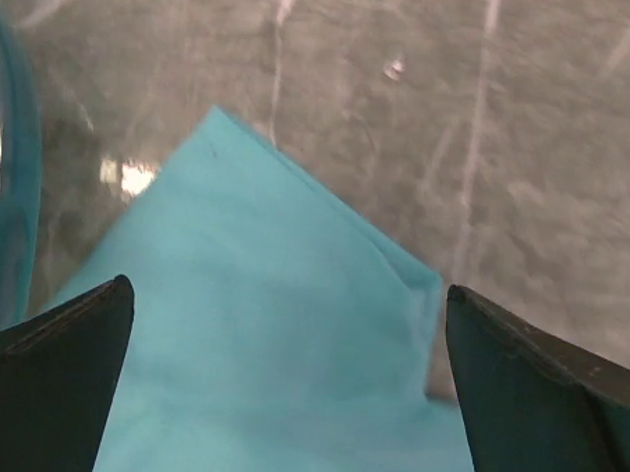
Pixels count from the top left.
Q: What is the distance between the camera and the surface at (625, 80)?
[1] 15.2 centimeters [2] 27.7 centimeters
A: 2
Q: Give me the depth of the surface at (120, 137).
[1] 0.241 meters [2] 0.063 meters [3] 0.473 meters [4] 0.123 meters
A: 1
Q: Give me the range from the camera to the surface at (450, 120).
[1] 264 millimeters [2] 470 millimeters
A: 1
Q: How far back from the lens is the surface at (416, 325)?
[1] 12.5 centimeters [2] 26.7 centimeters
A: 2
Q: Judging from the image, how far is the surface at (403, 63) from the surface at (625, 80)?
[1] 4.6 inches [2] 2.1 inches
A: 1
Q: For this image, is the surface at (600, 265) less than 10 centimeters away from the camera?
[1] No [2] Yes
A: 1
